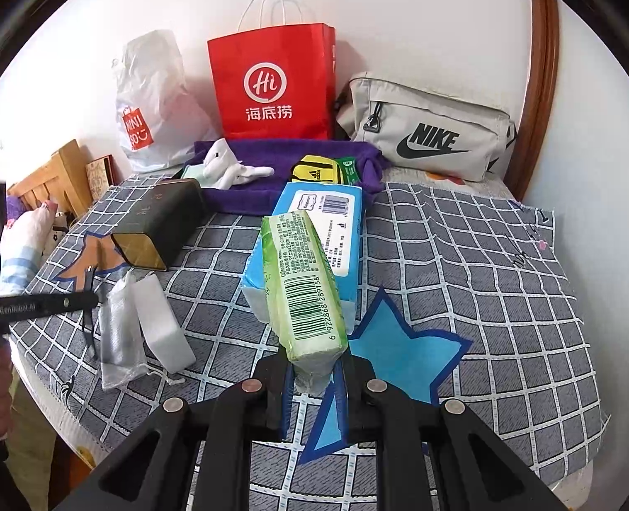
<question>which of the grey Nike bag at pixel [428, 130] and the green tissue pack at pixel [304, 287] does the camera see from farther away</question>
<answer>The grey Nike bag.</answer>
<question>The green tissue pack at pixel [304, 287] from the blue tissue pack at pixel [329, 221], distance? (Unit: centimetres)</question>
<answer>14.1 cm.</answer>
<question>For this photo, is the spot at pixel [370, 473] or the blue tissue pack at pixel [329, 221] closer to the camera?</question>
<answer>The spot at pixel [370, 473].</answer>
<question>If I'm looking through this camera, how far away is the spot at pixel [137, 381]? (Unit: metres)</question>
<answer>0.177 m.</answer>
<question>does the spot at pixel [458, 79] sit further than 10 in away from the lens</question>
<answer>Yes.</answer>
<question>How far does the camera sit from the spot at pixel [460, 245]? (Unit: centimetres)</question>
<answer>29.6 cm.</answer>
